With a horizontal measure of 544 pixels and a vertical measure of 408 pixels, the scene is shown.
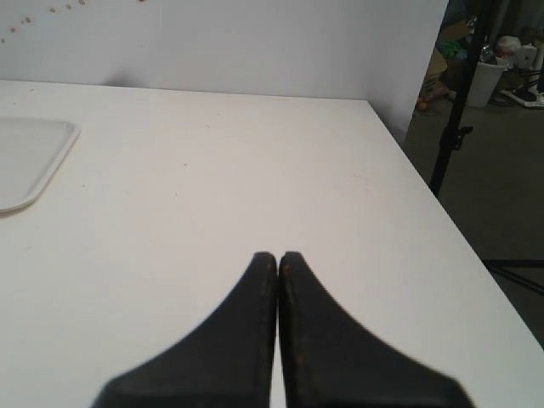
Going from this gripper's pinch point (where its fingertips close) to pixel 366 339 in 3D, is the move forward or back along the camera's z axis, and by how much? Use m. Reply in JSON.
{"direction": "back", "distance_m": 0.048}

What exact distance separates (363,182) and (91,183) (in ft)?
1.010

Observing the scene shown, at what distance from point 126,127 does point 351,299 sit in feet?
1.251

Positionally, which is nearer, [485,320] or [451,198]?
[485,320]

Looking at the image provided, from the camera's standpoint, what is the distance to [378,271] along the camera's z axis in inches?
14.88

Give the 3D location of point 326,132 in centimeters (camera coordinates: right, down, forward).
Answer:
(8.1, -8.0, 61.2)

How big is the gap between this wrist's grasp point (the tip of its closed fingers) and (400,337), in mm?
236

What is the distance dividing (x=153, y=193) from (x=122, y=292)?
0.138 metres

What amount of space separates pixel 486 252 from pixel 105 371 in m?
1.390

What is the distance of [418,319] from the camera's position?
0.336 meters

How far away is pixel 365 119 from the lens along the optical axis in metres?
0.668

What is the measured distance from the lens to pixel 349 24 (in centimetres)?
65.3

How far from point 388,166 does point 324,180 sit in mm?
101

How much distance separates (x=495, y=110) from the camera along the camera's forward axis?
8.312ft

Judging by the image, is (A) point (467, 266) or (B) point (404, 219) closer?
(A) point (467, 266)

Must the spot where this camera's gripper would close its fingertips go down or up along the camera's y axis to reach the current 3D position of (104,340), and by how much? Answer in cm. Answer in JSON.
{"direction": "down", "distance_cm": 7.3}

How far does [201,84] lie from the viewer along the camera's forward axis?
69.1 cm

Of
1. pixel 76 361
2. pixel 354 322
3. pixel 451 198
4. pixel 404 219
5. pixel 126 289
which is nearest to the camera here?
pixel 354 322

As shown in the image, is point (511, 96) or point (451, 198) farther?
point (511, 96)

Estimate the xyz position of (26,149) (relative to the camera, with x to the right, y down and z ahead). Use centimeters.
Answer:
(-28.4, -4.4, 49.2)

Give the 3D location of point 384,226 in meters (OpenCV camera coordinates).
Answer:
(0.118, 0.041, 0.436)

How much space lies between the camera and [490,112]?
2.484 m

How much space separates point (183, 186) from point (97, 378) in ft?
0.744

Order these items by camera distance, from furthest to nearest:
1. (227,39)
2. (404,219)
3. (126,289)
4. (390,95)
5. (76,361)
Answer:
(390,95) → (227,39) → (404,219) → (126,289) → (76,361)

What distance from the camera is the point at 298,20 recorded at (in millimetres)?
644

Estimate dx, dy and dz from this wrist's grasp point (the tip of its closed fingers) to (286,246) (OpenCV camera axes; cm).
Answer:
(1.2, 2.2, 27.4)

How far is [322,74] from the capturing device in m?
0.699
